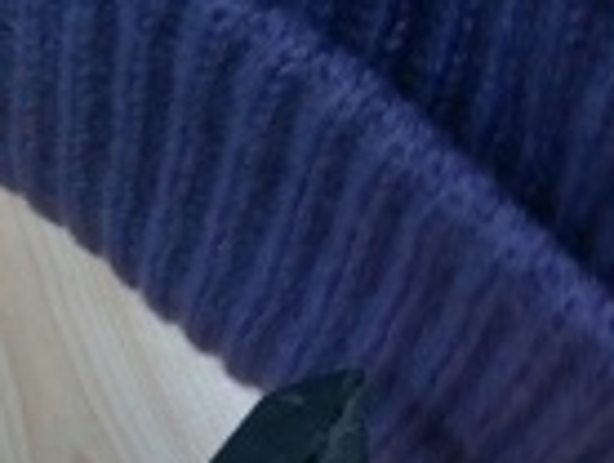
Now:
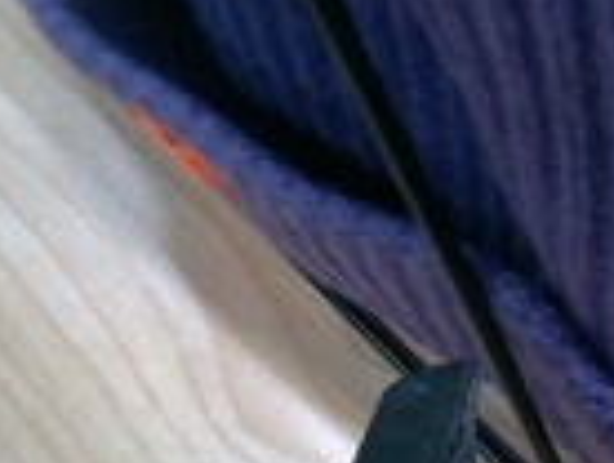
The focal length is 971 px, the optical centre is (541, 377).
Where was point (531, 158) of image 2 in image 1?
moved
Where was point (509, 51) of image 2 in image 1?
moved
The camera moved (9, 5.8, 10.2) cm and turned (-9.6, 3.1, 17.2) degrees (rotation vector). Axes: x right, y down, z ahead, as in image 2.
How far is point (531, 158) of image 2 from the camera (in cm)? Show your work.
In image 1: it moved, so can't triangulate
Depth ≈ 10.1 cm
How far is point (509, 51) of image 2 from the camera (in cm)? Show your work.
In image 1: it moved, so can't triangulate
Depth ≈ 9.2 cm
